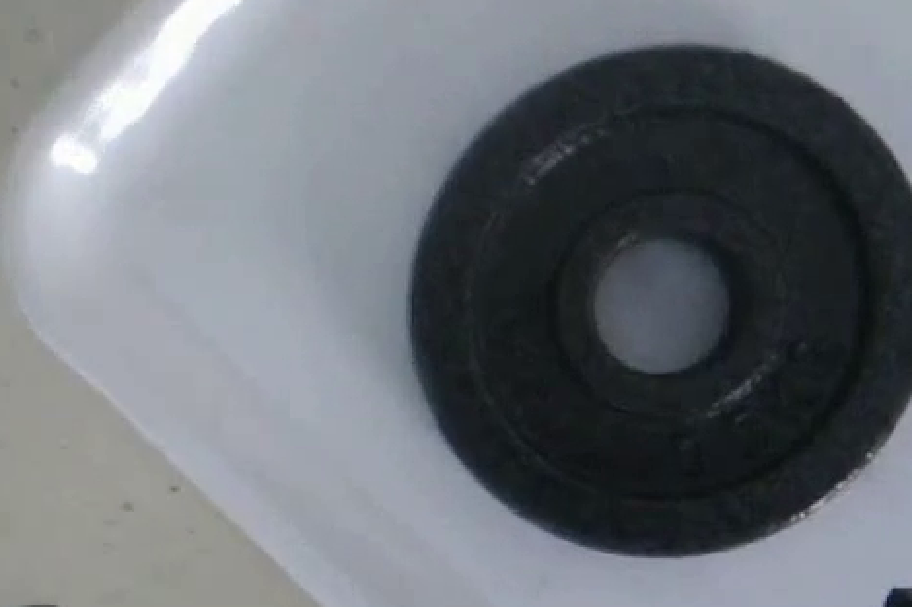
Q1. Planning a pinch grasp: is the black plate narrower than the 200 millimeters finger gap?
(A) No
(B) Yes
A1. (B)

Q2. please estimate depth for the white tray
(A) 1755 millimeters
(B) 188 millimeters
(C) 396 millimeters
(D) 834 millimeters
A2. (B)

